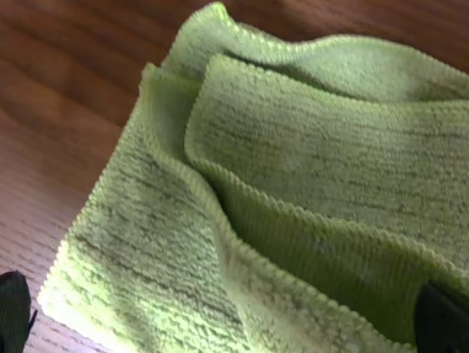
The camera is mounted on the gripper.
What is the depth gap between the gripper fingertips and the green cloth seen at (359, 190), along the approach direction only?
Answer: ~52 millimetres
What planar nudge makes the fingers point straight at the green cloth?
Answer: Right 49 millimetres; up 4 millimetres
